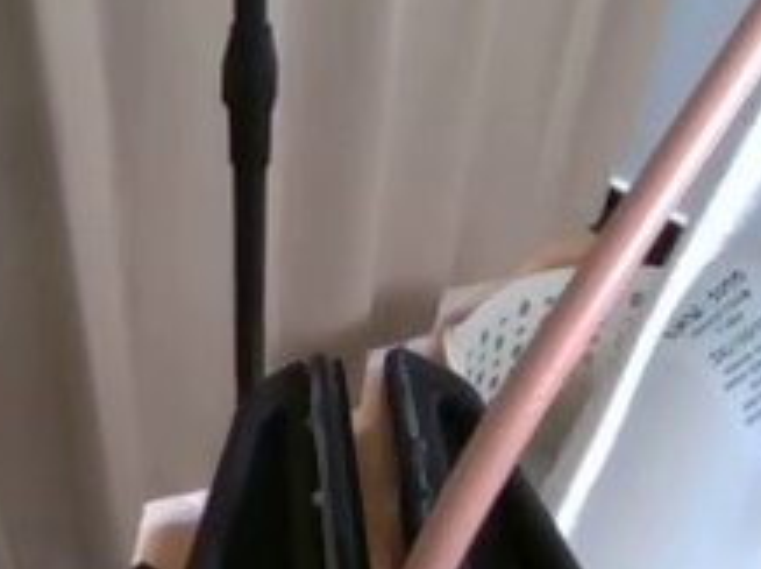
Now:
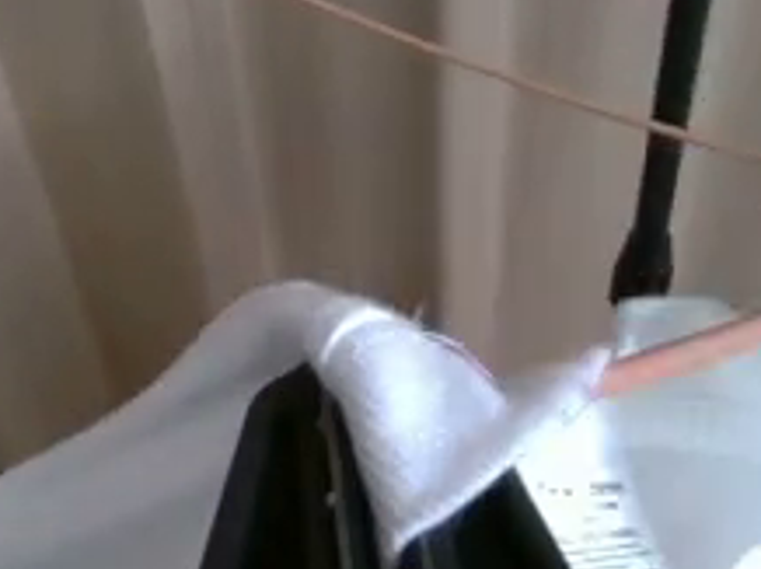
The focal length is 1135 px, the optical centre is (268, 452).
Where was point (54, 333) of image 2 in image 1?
out of view
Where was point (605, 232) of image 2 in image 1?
[203, 61]
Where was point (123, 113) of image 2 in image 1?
out of view
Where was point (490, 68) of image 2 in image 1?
out of view
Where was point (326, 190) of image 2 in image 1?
out of view
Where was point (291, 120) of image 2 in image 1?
out of view
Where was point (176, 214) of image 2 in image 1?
out of view
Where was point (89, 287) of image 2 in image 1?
out of view
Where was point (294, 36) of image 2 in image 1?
out of view
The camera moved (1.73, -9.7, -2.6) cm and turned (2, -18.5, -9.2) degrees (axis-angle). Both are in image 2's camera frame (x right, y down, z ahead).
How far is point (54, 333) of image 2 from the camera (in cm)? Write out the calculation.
In image 1: out of view, so can't triangulate
Depth by eye: about 85.3 cm
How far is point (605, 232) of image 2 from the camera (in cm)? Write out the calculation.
In image 1: (203, 61)
Lens distortion: small
Corrected for the turn = (203, 61) rotated by (-2, 18.5, 9.2) degrees = (638, 114)
Disparity in y = 114 - 232 = -118 px
Pixels from centre = 114 - 452 = -338 px
Depth = (focal length * move down - pixels from centre * move ahead) / disparity = (1135 * (-9.7) - (-338) * (-2.6)) / (-118) = (-11009.5 - 878.8) / (-118) = -11888.3 / (-118) = 100.7 cm
